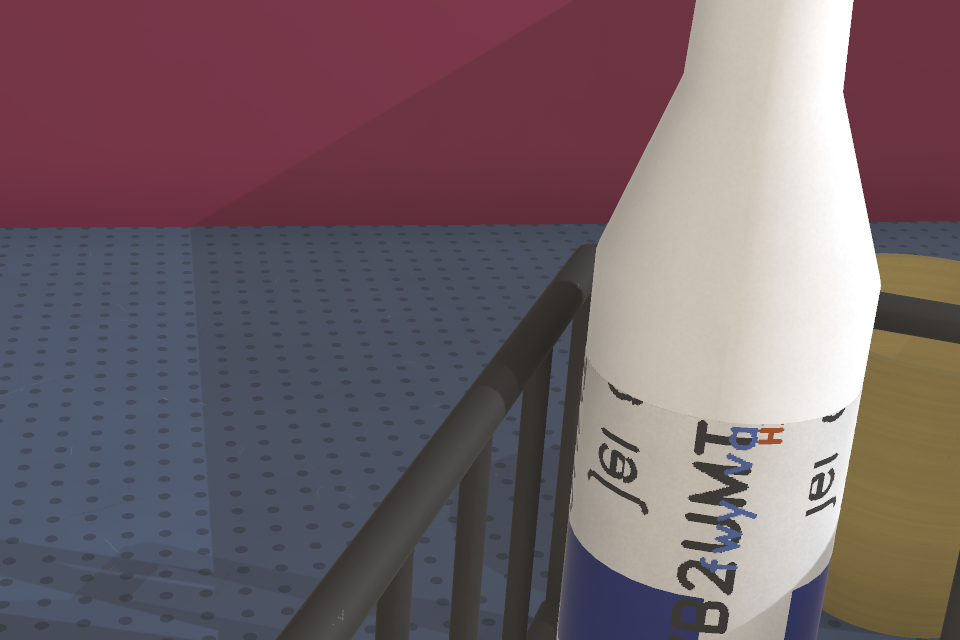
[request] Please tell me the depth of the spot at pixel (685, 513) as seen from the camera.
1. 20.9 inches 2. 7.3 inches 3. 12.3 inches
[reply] 3
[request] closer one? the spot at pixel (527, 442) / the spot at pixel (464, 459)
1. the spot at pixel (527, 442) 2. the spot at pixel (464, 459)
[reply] 2
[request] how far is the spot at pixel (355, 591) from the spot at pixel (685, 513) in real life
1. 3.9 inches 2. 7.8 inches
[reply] 1
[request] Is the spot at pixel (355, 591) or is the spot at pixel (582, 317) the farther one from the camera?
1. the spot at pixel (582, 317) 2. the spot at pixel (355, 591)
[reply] 1
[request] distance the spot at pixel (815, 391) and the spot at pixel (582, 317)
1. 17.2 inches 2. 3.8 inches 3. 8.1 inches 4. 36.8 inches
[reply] 2
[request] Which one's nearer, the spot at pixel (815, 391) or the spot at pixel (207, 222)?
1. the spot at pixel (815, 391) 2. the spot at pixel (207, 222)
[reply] 1
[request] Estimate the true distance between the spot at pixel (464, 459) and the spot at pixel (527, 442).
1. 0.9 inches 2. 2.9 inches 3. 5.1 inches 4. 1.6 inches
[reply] 2
